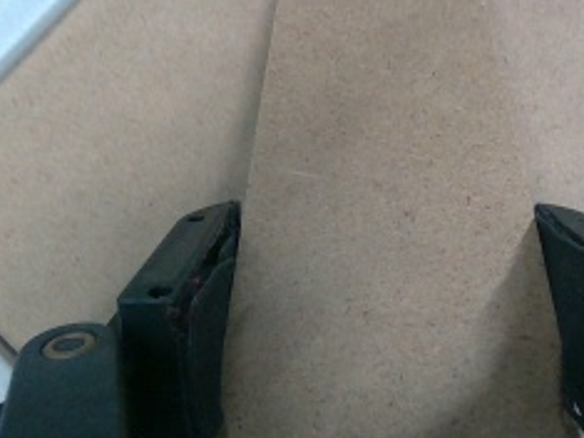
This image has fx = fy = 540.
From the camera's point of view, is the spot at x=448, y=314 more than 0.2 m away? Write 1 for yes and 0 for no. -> 0
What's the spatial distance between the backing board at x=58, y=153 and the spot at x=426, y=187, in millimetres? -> That's roughly 96 mm.
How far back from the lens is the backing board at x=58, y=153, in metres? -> Roughly 0.14 m from the viewpoint.
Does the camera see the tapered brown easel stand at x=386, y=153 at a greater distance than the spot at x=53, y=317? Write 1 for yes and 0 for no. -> 0
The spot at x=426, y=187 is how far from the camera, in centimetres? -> Estimated at 9 cm.
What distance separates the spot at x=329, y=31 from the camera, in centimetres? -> 11 cm or so.
